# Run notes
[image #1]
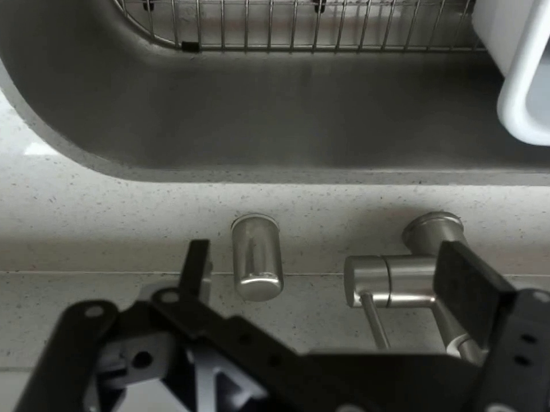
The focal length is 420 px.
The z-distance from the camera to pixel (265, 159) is 385 mm.
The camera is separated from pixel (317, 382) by 75 mm.
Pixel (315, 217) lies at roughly 392 mm from the camera.
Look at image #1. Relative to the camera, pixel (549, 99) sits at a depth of 401 mm.
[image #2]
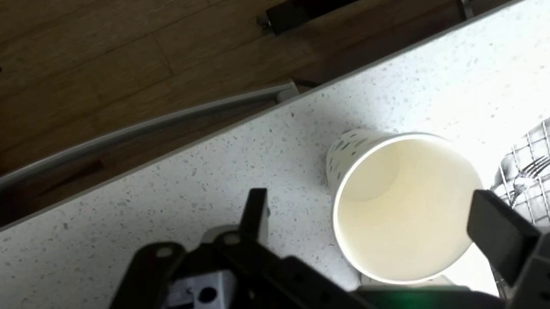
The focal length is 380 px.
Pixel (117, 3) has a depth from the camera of 1172 mm.
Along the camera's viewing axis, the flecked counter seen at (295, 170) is 310 mm out.
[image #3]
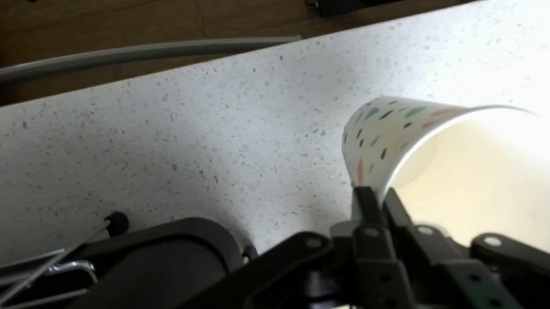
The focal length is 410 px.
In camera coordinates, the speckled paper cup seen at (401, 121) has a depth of 178 mm.
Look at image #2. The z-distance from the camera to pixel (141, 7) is 1176 mm.
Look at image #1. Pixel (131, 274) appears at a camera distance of 434 mm.
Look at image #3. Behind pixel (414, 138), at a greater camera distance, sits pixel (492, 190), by 45 mm.
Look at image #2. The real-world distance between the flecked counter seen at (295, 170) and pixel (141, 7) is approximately 1067 mm.
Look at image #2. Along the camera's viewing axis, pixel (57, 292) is 325 mm out.
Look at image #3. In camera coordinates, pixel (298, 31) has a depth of 1216 mm.
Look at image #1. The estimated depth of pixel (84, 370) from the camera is 83 mm.
